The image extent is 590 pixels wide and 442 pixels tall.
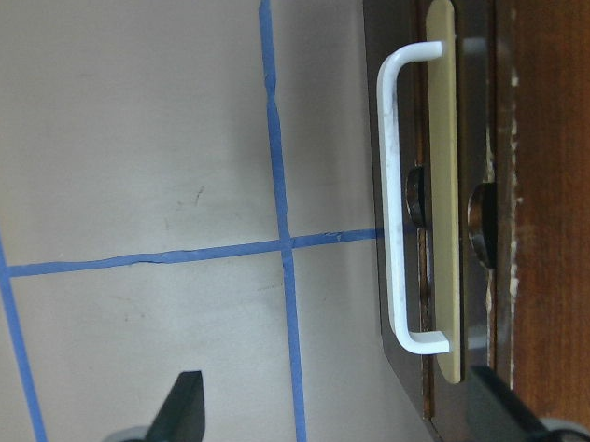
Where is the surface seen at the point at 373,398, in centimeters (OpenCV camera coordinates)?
(7.8, 17.5, 42.5)

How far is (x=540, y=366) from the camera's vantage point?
0.188 meters

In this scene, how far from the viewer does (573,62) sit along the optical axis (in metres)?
0.162

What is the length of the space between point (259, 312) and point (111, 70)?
9.31 inches

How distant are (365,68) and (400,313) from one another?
0.217 m

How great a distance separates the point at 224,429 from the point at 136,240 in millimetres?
202

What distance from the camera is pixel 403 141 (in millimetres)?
253

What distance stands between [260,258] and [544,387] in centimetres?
24.3

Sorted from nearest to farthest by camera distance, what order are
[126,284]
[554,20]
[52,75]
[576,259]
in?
[554,20]
[576,259]
[52,75]
[126,284]

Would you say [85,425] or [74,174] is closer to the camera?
[74,174]

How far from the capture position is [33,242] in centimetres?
36.0

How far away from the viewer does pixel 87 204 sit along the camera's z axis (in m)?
0.359

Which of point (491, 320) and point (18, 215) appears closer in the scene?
point (491, 320)

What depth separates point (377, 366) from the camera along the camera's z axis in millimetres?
418

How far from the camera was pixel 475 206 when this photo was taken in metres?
0.198

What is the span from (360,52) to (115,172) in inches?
8.83

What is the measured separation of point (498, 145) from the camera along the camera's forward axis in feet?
0.567

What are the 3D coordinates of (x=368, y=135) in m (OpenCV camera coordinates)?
(0.063, -0.073, 0.372)

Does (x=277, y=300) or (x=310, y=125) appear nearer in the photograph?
(x=310, y=125)

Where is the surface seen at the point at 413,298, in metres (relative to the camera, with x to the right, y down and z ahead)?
(0.074, 0.049, 0.271)

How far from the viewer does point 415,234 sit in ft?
0.849

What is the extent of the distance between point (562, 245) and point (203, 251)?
276 millimetres

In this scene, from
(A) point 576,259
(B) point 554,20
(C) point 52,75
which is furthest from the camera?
(C) point 52,75
